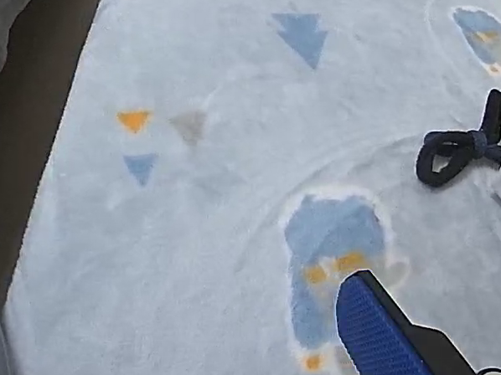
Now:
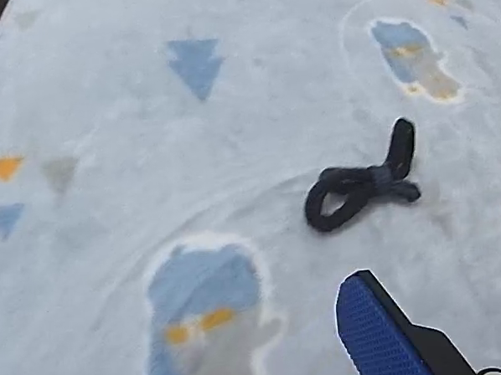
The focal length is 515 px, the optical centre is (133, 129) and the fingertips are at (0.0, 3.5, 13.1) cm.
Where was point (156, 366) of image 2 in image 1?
[298, 304]
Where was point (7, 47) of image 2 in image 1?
[119, 12]
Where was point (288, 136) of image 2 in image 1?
[394, 104]
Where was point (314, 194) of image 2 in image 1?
[424, 153]
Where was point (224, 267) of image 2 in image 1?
[351, 215]
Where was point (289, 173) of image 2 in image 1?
[398, 136]
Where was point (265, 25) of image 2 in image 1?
[360, 6]
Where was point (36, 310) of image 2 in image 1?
[179, 254]
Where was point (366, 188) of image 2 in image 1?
[467, 150]
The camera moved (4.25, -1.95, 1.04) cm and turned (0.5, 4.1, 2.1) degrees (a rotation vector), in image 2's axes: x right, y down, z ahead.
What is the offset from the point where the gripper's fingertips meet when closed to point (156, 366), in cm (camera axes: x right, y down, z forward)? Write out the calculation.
Match in image 1: (298, 304)
Lens distortion: too large to triangulate
Estimated depth ~ 16.7 cm
Right of the camera ~ 0.8 cm
Down from the camera ~ 8.3 cm
Offset = (right, down, depth) - fingertips = (0.8, 8.3, 16.7) - (0.0, 3.5, 13.1) = (0.8, 4.8, 3.6) cm
Between the fingers? no
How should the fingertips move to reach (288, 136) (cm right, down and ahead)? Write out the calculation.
Match in image 1: (394, 104)
Lens distortion: too large to triangulate
Estimated depth ~ 24.5 cm
Right of the camera ~ 7.6 cm
Down from the camera ~ 0.4 cm
Offset = (right, down, depth) - fingertips = (7.6, 0.4, 24.5) - (0.0, 3.5, 13.1) = (7.6, -3.1, 11.4) cm
Between the fingers? no
